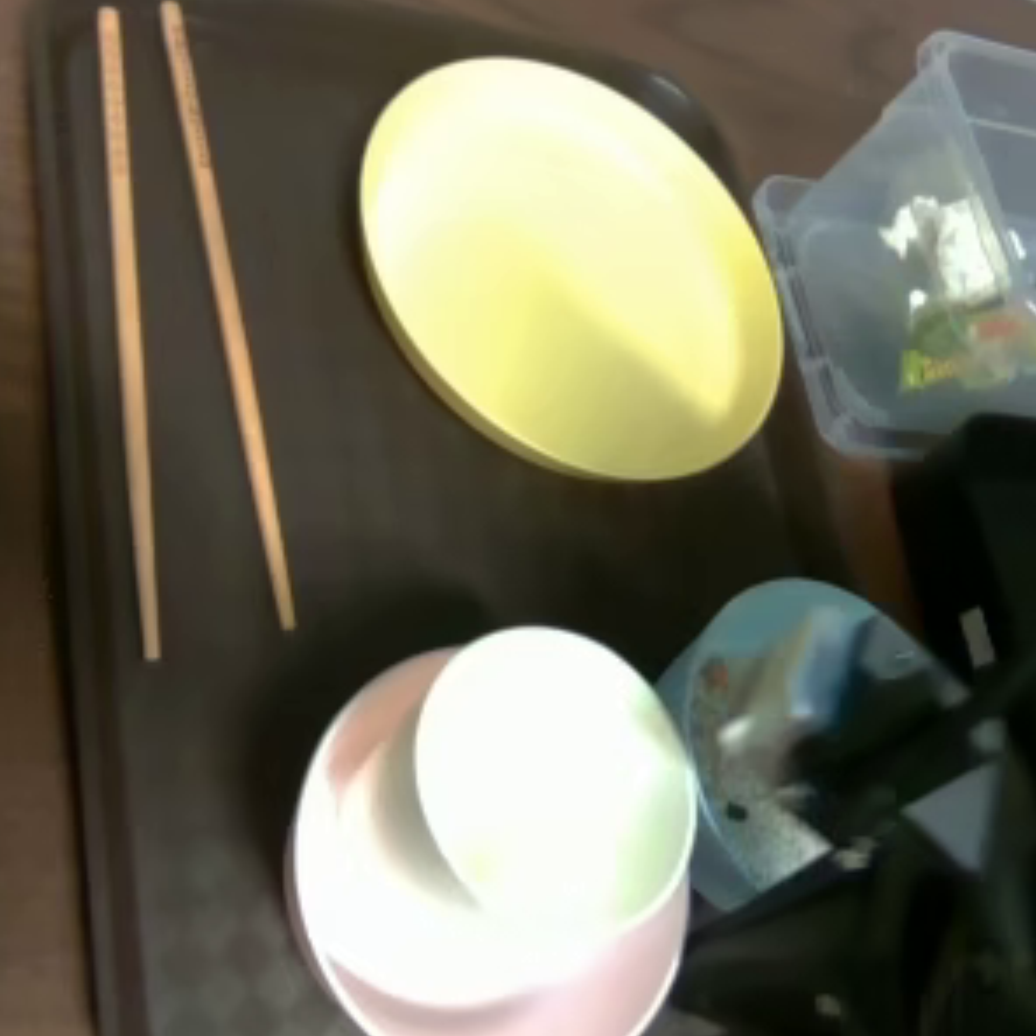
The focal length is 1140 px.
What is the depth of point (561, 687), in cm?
28.4
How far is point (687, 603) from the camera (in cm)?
42.3
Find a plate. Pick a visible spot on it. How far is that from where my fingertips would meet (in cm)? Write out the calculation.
Where the fingertips would meet: pixel (390, 1021), depth: about 9.5 cm
Plate: pixel (568, 260), depth: about 45.1 cm
Ahead = object depth - fingertip depth = 45.1 - 9.5 = 35.6 cm
Right of the fingertips: about 6.7 cm
Down from the fingertips: about -17.6 cm
Straight-line distance = sqrt(ahead^2 + right^2 + down^2) = sqrt(35.6^2 + 6.7^2 + (-17.6)^2) = 40.3 cm
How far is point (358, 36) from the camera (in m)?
0.442
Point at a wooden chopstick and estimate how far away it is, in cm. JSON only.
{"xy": [246, 428], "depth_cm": 36.9}
